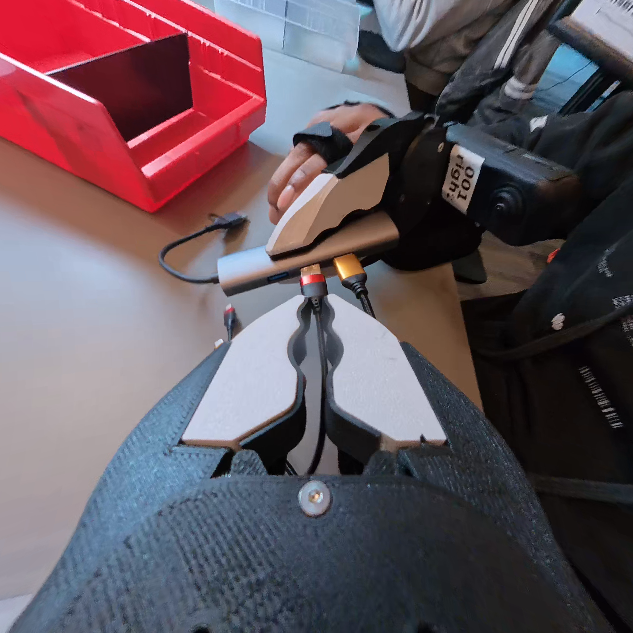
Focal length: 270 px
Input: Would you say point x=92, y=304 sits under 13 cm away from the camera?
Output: nope
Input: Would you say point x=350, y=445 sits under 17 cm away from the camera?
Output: yep
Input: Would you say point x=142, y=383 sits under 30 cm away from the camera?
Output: yep
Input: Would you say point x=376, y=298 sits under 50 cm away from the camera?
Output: yep
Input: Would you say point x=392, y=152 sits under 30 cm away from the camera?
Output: yep
